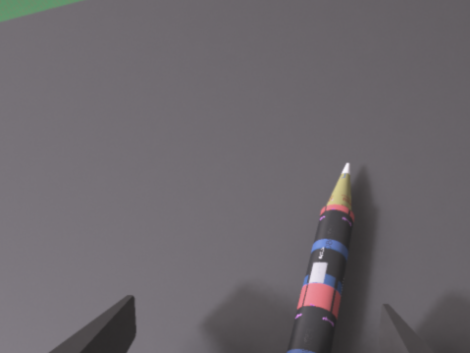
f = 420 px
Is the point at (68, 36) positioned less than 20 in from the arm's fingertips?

Yes.

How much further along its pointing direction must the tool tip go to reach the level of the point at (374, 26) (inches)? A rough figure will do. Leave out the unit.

10

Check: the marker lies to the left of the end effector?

No.

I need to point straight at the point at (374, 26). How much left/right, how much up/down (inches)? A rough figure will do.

3 to the right, 6 up

